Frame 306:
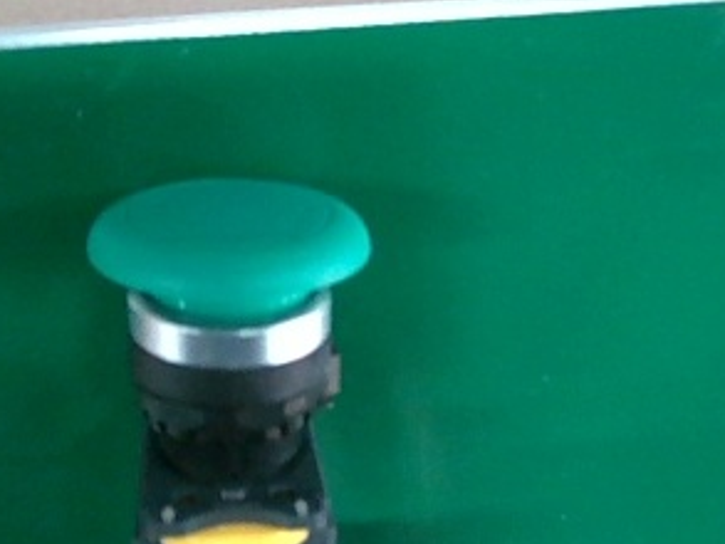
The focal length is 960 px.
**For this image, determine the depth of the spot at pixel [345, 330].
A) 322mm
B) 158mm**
B) 158mm

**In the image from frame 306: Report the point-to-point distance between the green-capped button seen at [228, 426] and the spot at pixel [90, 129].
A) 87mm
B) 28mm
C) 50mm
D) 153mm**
C) 50mm

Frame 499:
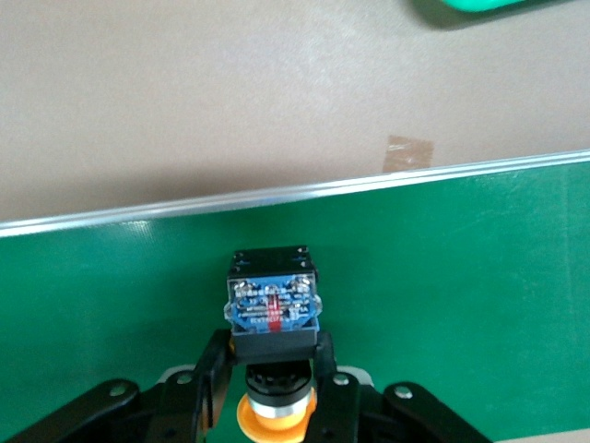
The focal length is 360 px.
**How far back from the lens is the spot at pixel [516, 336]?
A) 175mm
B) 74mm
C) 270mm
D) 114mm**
A) 175mm

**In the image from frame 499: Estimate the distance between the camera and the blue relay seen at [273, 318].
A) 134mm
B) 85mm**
A) 134mm

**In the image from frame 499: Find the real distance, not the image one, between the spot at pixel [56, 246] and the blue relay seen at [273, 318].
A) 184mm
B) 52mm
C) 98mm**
C) 98mm

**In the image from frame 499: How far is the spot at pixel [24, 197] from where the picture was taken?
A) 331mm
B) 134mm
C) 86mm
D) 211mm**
D) 211mm

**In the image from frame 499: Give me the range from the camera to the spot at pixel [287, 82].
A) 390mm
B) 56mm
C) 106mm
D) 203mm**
D) 203mm

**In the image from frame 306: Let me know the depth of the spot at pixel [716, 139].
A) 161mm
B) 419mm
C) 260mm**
A) 161mm

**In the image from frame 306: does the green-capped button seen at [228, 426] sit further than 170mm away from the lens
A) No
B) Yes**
A) No

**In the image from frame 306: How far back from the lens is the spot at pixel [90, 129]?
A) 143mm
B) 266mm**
A) 143mm

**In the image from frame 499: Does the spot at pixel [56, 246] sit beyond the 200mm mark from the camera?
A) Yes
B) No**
B) No

